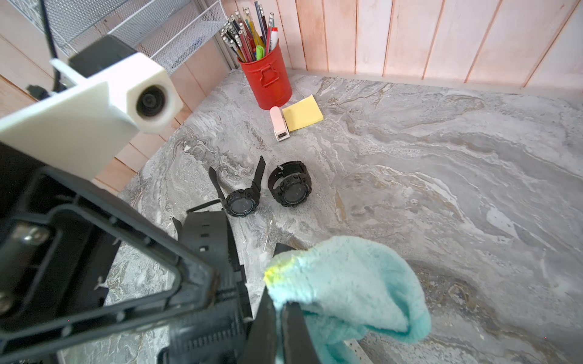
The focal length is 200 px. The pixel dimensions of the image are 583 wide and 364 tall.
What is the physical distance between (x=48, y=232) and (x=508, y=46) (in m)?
0.554

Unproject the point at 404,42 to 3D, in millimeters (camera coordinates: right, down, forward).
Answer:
(244, -251, 397)

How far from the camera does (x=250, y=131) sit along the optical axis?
0.488 metres

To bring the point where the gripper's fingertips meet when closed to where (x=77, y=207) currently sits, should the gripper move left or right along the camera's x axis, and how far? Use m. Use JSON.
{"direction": "left", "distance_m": 0.083}

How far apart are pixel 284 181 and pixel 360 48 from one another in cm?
35.3

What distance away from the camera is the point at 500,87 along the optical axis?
0.335m

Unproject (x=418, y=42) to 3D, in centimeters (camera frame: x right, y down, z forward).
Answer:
(26.4, -24.2, 38.4)

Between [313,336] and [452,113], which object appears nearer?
[313,336]

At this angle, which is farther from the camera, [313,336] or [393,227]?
[393,227]

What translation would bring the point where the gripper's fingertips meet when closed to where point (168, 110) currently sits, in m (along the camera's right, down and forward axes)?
(-0.076, -0.092, 0.036)

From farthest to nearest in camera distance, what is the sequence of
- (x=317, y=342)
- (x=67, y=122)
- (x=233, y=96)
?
(x=233, y=96) → (x=67, y=122) → (x=317, y=342)

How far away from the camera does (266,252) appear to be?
32.0 centimetres

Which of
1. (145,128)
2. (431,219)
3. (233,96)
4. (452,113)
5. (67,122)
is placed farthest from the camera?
(233,96)

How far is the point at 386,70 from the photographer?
1.489 ft

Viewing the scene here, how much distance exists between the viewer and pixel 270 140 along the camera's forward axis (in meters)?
0.450

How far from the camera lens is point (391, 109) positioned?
0.383m

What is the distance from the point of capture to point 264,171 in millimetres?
409

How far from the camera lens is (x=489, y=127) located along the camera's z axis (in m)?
0.304

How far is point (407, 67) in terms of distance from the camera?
0.425m

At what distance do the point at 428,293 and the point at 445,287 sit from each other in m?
0.019

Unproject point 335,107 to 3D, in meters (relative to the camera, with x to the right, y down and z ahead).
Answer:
(0.119, -0.145, 0.437)

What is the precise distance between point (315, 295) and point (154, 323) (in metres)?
0.062

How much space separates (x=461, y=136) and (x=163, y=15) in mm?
673

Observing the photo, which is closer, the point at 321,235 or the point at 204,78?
the point at 321,235

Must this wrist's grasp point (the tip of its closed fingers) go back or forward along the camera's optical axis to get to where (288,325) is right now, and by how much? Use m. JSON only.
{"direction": "back", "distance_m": 0.029}

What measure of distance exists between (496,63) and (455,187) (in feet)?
0.779

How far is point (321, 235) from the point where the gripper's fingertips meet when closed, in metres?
0.221
